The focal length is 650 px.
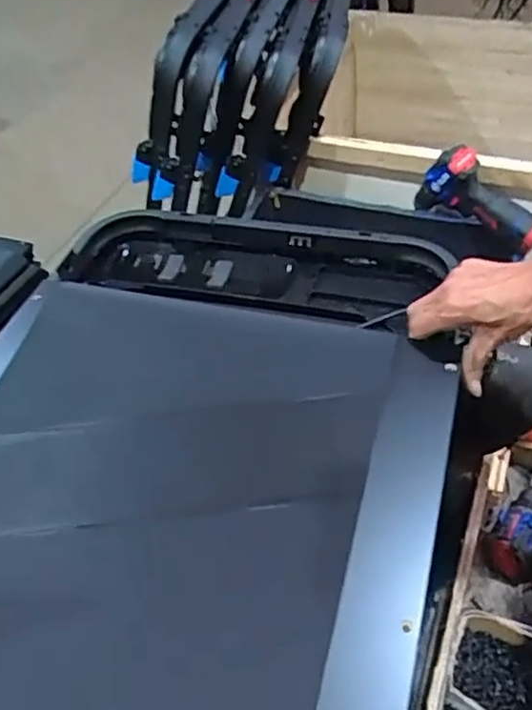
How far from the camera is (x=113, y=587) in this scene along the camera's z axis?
0.503 meters

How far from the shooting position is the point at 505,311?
1.926 ft

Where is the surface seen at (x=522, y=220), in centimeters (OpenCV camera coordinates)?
(39.3, -20.6, 98.4)

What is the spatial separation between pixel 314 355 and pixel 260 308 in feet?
0.339

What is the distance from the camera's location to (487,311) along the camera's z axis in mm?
589

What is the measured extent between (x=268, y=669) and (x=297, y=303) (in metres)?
0.406

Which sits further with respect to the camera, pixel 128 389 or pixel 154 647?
pixel 128 389

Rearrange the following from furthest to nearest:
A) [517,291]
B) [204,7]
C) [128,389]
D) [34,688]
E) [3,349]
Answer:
[204,7] > [128,389] > [3,349] > [517,291] > [34,688]

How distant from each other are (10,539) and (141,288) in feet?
1.237

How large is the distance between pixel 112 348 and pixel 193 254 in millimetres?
178

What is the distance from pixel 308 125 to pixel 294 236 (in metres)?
0.420

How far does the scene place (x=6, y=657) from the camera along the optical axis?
1.588 ft

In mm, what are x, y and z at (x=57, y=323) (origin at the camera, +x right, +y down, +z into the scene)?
(-237, -36, 735)

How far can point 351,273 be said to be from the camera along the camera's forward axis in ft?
2.656

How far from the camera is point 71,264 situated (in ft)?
2.614

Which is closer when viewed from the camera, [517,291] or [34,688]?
[34,688]

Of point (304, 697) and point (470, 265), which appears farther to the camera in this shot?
point (470, 265)

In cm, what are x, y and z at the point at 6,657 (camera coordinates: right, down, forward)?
(-19.4, 22.5, 48.4)

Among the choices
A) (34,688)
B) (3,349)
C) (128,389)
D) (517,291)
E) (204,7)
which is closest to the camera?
(34,688)

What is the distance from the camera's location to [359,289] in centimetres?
78.0

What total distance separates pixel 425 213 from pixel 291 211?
0.246 m

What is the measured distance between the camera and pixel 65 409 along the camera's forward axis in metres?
0.820

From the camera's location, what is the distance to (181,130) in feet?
3.500
